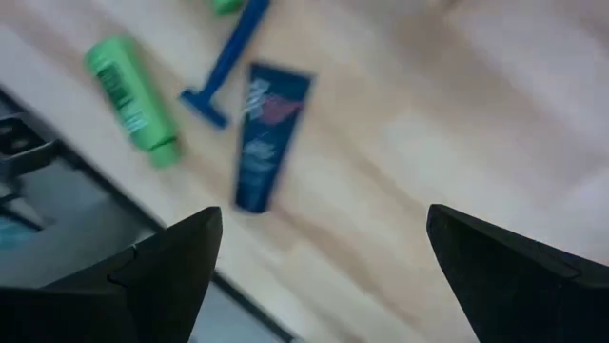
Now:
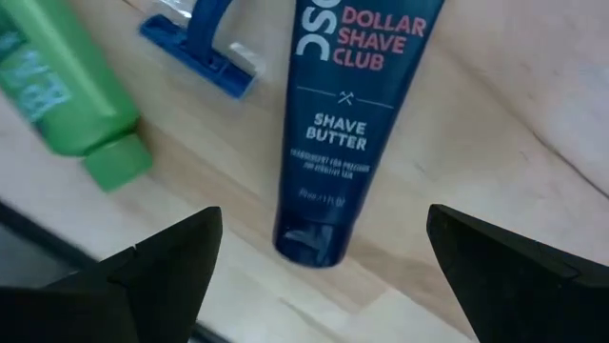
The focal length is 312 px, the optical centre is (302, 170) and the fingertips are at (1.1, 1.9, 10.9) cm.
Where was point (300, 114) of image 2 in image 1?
[247, 139]
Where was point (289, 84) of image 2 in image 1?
[244, 123]
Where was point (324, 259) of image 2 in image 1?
[257, 210]
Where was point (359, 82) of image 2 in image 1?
[272, 126]
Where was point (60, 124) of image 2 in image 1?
[142, 135]
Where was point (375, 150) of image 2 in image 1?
[278, 156]
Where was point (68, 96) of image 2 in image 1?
[147, 123]
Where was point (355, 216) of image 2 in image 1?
[271, 189]
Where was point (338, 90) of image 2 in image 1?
[263, 129]
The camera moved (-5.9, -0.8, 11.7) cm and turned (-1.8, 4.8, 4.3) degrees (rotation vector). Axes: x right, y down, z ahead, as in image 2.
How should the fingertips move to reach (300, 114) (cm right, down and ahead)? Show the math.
In image 1: (247, 139)
Lens distortion: small
With the camera's turn undone = (247, 139) rotated by (1.8, -4.8, -4.3) degrees = (217, 134)
Parallax in x = 217 - 300 = -83 px
Pixels from centre = 217 - 302 = -85 px
Depth = (focal length · move right - pixels from centre · move ahead) / parallax = (312 · (-5.9) - (-85) · 11.7) / (-83) = (-1840.8 - (-994.5)) / (-83) = -846.3 / (-83) = 10.2 cm
Right of the camera = (x - centre x) · depth / focal length = (300 - 302) · 10.2 / 312 = -0.1 cm
Down from the camera = (y - centre y) · depth / focal length = (114 - 170) · 10.2 / 312 = -1.8 cm
From the fingertips = (right, down, depth) - fingertips = (-0.1, -1.8, 10.2) - (1.1, 1.9, 10.9) = (-1.2, -3.7, -0.7) cm
Would the fingertips close on that exact spot? no
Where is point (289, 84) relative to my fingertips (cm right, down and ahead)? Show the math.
In image 1: (244, 123)
Lens distortion: small
With the camera's turn undone = (244, 123) rotated by (1.8, -4.8, -4.3) degrees = (212, 117)
Parallax in x = 212 - 289 = -77 px
Pixels from centre = 212 - 302 = -90 px
Depth = (focal length · move right - pixels from centre · move ahead) / parallax = (312 · (-5.9) - (-90) · 11.7) / (-77) = (-1840.8 - (-1053)) / (-77) = -787.8 / (-77) = 10.2 cm
Right of the camera = (x - centre x) · depth / focal length = (289 - 302) · 10.2 / 312 = -0.4 cm
Down from the camera = (y - centre y) · depth / focal length = (84 - 170) · 10.2 / 312 = -2.8 cm
From the fingertips = (right, down, depth) - fingertips = (-0.4, -2.8, 10.2) - (1.1, 1.9, 10.9) = (-1.5, -4.7, -0.7) cm
Would the fingertips close on that exact spot? no
